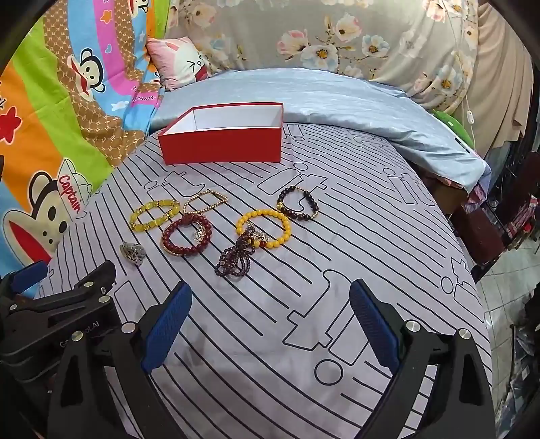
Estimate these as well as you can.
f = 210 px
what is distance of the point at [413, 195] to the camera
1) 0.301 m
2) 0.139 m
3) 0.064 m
1) 0.301 m
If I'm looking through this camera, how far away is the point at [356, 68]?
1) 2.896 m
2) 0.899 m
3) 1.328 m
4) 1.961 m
2) 0.899 m
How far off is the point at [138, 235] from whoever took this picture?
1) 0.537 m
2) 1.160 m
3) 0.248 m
3) 0.248 m
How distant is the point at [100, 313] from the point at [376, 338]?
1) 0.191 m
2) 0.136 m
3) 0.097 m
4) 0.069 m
2) 0.136 m
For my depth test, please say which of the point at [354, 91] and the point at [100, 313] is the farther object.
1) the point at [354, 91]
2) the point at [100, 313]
1) the point at [354, 91]
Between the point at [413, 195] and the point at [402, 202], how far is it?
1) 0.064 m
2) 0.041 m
2) 0.041 m
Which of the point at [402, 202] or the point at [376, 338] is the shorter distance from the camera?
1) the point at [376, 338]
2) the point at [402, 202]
1) the point at [376, 338]
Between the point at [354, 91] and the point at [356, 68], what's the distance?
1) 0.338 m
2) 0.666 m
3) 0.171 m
1) 0.338 m
